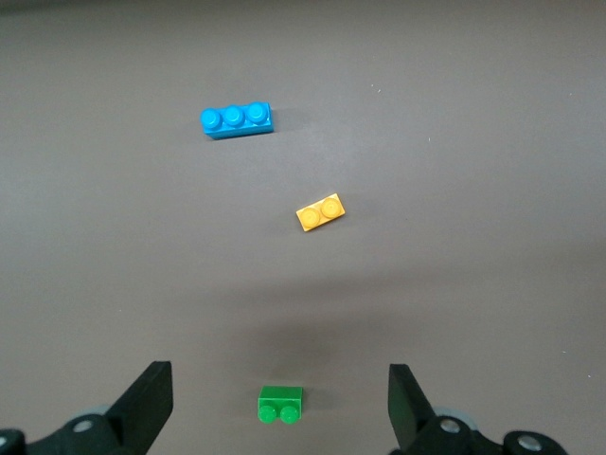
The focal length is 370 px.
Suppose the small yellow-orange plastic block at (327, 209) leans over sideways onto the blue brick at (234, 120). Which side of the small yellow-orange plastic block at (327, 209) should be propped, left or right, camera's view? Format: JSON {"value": "left"}
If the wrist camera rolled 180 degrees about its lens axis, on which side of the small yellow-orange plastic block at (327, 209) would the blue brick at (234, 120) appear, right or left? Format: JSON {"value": "right"}
